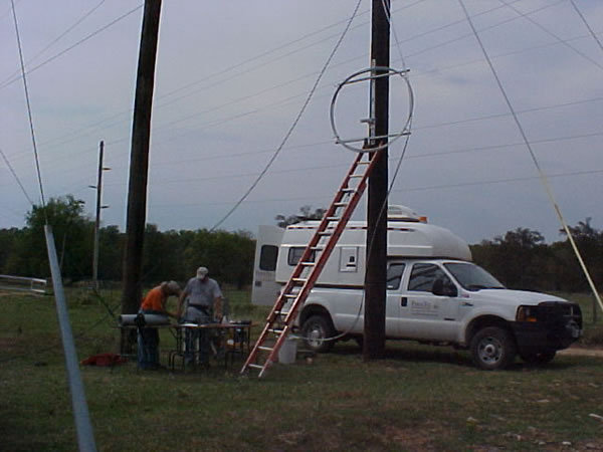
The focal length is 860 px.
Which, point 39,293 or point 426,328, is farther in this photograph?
point 39,293

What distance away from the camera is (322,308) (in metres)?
16.8

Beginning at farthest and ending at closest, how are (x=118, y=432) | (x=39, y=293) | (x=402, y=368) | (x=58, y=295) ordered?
(x=39, y=293), (x=402, y=368), (x=118, y=432), (x=58, y=295)

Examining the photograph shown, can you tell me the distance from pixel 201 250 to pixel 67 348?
37970mm

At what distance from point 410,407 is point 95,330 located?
41.7 feet

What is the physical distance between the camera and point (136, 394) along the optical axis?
9.97 meters

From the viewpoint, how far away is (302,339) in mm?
16781

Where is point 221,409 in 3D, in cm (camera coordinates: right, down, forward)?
(-84, 193, 905)

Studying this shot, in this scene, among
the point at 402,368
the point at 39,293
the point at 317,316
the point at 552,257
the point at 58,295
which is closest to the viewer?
the point at 58,295

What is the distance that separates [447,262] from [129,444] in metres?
8.88

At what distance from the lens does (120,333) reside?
14.3 m

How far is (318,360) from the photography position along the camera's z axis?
15.0m

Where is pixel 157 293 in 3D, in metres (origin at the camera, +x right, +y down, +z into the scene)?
(-2.24, 1.05, 13.37)

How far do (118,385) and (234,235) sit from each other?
113ft

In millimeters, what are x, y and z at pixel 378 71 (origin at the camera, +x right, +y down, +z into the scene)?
(1281, -2570, 14336)

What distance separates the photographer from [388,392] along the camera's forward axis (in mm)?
10500

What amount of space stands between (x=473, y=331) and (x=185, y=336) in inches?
189

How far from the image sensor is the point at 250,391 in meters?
10.6

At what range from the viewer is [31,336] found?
58.2ft

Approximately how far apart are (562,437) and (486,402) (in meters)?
1.55

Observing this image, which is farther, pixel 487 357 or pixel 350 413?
pixel 487 357

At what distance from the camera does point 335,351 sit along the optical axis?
674 inches
